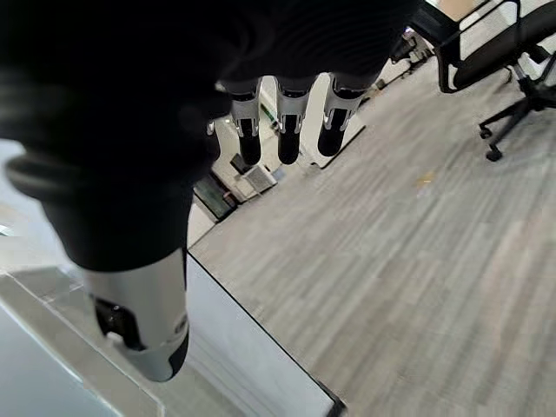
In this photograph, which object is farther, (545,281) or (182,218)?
(545,281)

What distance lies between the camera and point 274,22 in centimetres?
6.1

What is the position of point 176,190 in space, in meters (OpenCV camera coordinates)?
(-0.022, -0.008, 0.067)

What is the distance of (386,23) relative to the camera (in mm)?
71

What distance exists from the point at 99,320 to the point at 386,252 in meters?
1.374

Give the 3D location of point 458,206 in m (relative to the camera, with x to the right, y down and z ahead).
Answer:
(0.848, -0.067, 1.203)

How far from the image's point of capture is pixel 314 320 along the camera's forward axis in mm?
1273

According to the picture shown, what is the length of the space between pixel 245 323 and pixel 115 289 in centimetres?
75.4

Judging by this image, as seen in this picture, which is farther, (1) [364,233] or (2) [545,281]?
(1) [364,233]

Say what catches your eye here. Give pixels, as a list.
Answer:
- office chair [505,62]

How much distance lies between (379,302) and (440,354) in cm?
31.9

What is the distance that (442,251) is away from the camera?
106.3 cm

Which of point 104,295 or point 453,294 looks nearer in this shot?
point 104,295

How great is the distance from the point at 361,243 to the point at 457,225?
467 mm

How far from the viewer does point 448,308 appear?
860 millimetres

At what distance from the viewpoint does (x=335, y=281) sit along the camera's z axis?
4.538 ft

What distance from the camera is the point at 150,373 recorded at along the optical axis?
0.291ft

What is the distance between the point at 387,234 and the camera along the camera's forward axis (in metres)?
1.400
